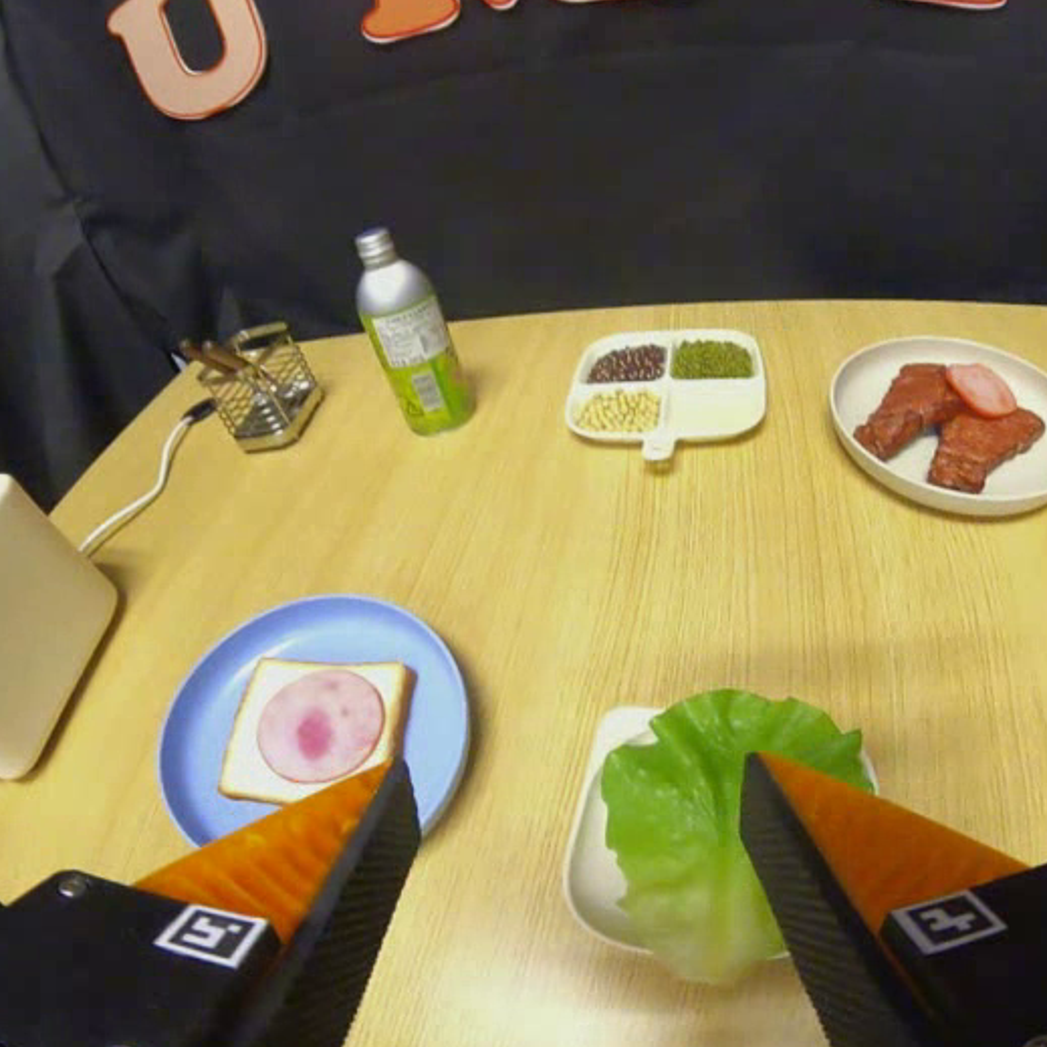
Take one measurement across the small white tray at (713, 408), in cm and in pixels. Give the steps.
Real size: about 15.7 cm
Edge pixels: (567, 395), (765, 395)
Size in the image = 765 - 567 = 198 px
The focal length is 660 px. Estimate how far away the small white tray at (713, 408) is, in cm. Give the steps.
Depth = focal length * real size / size in the image = 660 * 15.7 / 198 = 52.3 cm
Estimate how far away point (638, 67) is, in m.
0.498
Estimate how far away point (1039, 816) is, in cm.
21.8
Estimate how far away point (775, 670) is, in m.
0.326
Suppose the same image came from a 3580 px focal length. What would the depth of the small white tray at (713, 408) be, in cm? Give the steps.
Depth = focal length * real size / size in the image = 3580 * 15.7 / 198 = 283.9 cm
